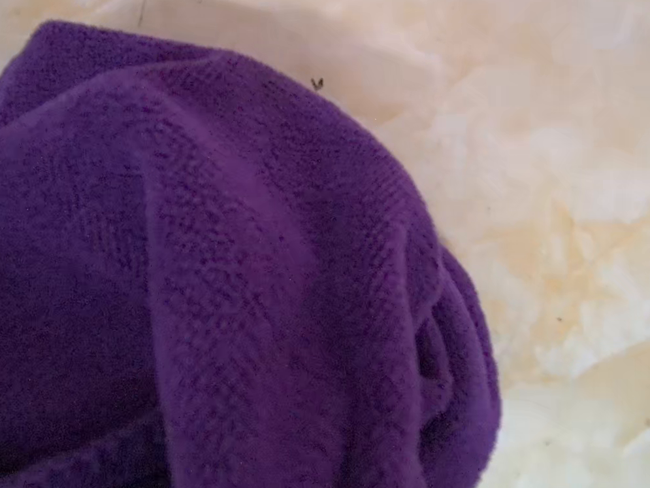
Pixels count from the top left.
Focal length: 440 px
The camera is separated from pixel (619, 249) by 0.152 m.
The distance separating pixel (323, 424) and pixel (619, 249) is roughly 0.138 m.
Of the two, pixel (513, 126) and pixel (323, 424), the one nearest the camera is pixel (323, 424).
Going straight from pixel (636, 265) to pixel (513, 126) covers 0.059 m.
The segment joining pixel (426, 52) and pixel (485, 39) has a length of 0.023 m.
